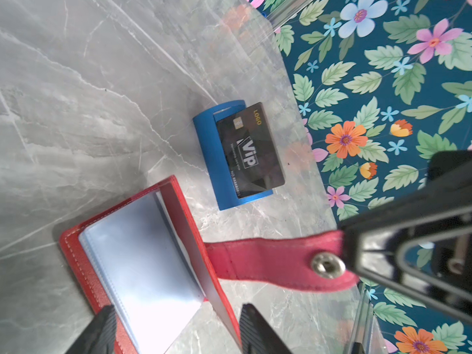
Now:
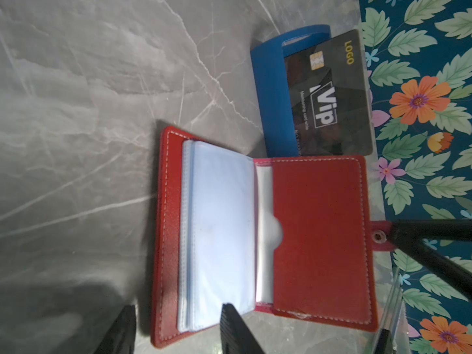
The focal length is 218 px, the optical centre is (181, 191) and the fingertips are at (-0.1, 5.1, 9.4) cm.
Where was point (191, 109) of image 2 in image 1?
[148, 162]
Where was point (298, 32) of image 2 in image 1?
[222, 106]
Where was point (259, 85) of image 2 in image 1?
[201, 141]
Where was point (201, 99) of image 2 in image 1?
[155, 155]
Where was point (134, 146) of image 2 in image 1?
[105, 191]
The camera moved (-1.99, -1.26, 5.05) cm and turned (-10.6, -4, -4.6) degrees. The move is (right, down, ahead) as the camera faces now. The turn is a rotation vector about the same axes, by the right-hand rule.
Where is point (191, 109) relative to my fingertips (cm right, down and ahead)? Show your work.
In image 1: (148, 162)
Lens distortion: small, but non-square pixels can throw off triangulation
Depth ≈ 13.8 cm
Right of the camera ≈ 0.6 cm
Down from the camera ≈ -4.9 cm
From the fingertips = (right, down, depth) − fingertips = (0.6, -4.9, 13.8) − (-0.1, 5.1, 9.4) = (0.7, -10.0, 4.4) cm
Is that point where the fingertips would close? no
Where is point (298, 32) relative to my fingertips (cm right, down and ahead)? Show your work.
In image 1: (222, 106)
Lens distortion: small
Without the rotation = (222, 106) rotated by (10.6, 4, 4.6) degrees = (252, 58)
Disparity in x = 252 − 298 = -46 px
Pixels from centre = 252 − 181 = 71 px
Depth = (focal length × move right − pixels from centre × move ahead) / disparity = (218 × (-1.99) − 71 × 5.05) / (-46) = (-433.82 − 358.55) / (-46) = -792.37 / (-46) = 17.2 cm
Right of the camera ≈ 9.3 cm
Down from the camera ≈ -11.8 cm
From the fingertips = (right, down, depth) − fingertips = (9.3, -11.8, 17.2) − (-0.1, 5.1, 9.4) = (9.4, -16.9, 7.8) cm
Is that point where the fingertips would close? no
